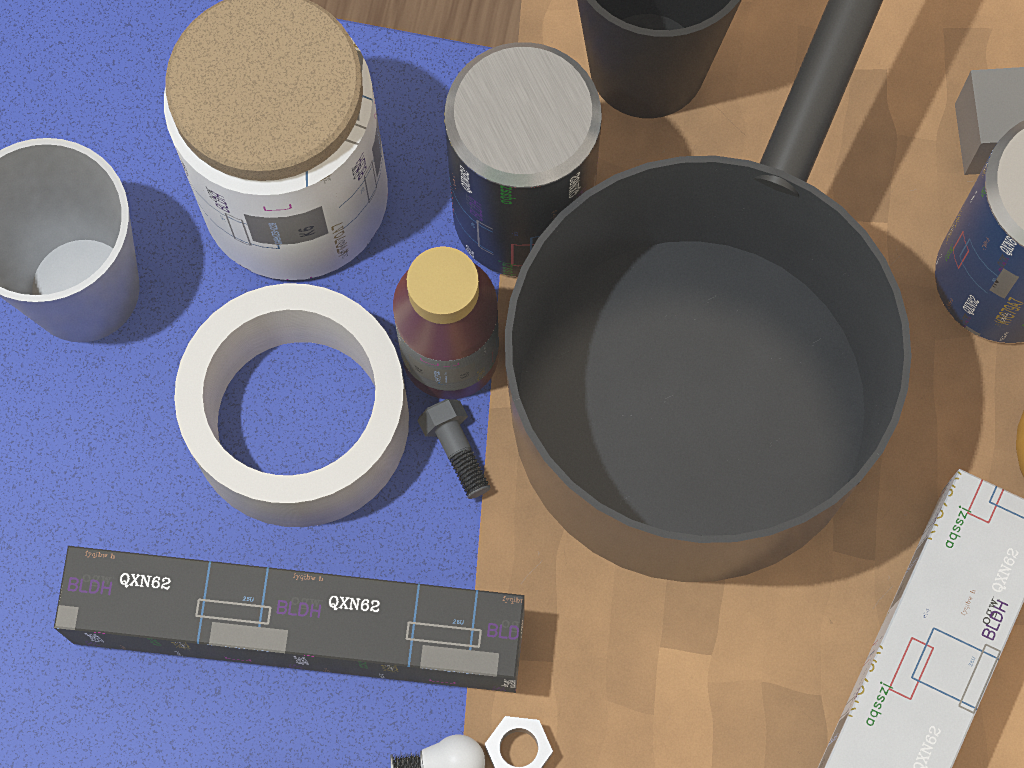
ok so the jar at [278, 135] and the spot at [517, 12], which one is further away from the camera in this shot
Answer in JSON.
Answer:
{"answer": "spot at [517, 12]"}
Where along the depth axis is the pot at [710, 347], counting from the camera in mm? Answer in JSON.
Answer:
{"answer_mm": 986}
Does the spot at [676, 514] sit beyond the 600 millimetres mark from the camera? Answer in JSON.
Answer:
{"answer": true}
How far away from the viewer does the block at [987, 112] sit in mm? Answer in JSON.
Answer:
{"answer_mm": 981}
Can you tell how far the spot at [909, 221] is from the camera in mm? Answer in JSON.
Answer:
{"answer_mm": 1007}
